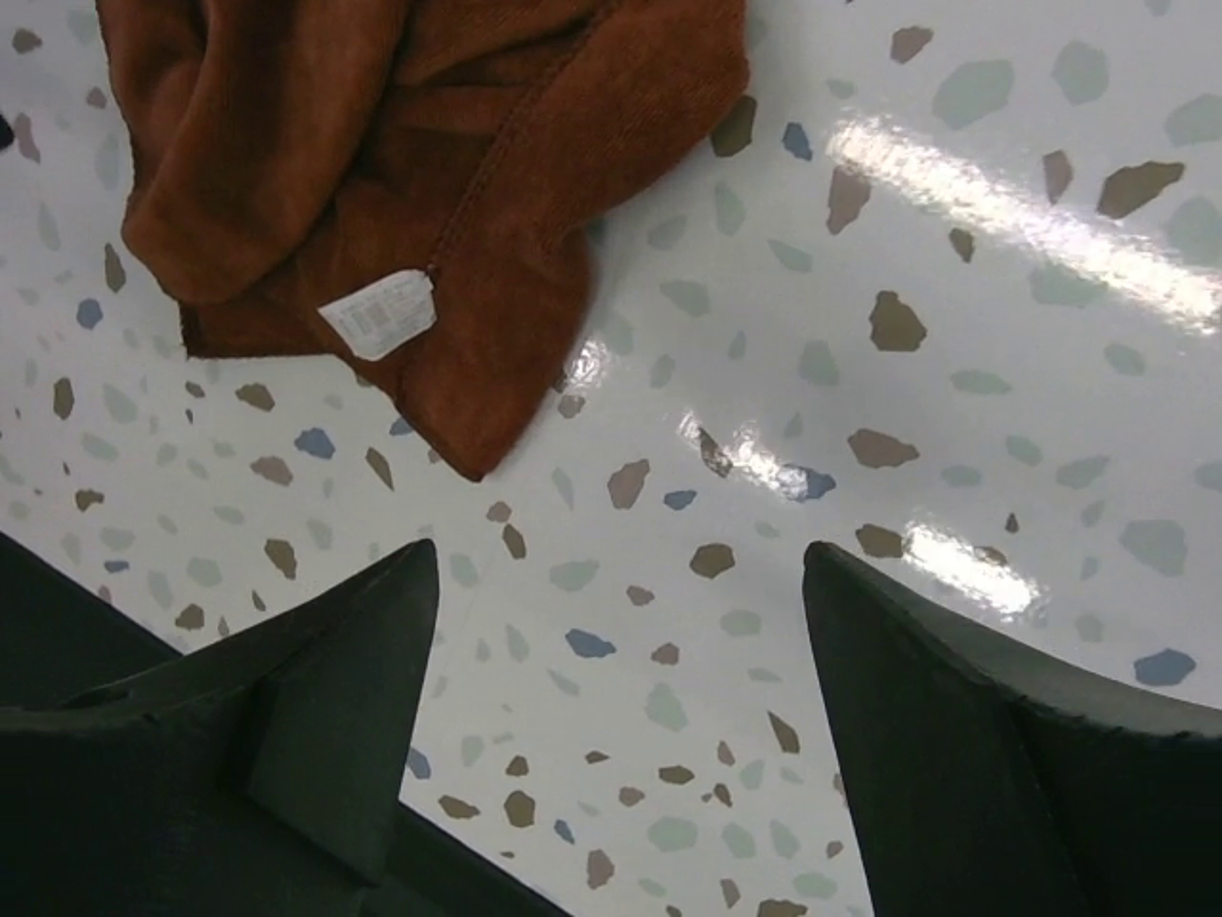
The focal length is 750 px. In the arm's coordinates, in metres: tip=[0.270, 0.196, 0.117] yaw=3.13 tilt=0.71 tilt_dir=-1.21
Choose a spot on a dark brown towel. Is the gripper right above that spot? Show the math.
Dark brown towel: pixel (329, 144)
Where the gripper would land: (721, 454)
Offset right in the image ~ -0.106 m
Offset up in the image ~ 0.095 m
Image right, in the arm's axes = (cos(yaw), sin(yaw)) = (cos(3.13), sin(3.13)) = (-1.000, 0.012)
Image up, in the arm's axes = (-sin(yaw), cos(yaw)) = (-0.012, -1.000)
Move = offset right * image right + offset up * image up = -0.106 * (-1.000, 0.012) + 0.095 * (-0.012, -1.000) = (0.105, -0.096) m
Goal = tip + move = (0.270, 0.196) + (0.105, -0.096) = (0.375, 0.100) m
Distance to move = sqrt(0.105**2 + (-0.096)**2) = 0.142 m
Lined up (within 0.02 m)? 0.142 >= 0.02, so no
